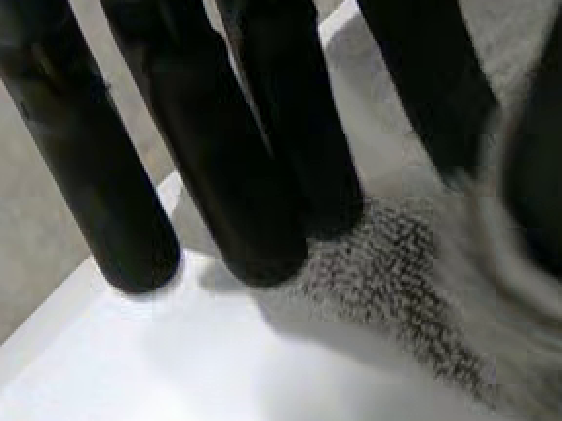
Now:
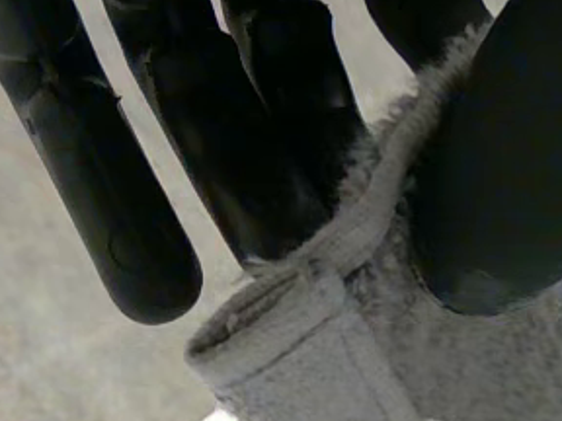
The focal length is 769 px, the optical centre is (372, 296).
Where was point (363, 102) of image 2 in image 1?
out of view
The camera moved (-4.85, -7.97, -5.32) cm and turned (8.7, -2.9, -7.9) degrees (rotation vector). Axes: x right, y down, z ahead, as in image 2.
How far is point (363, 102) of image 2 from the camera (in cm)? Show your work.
In image 1: out of view, so can't triangulate
Depth by eye ~ 69.6 cm
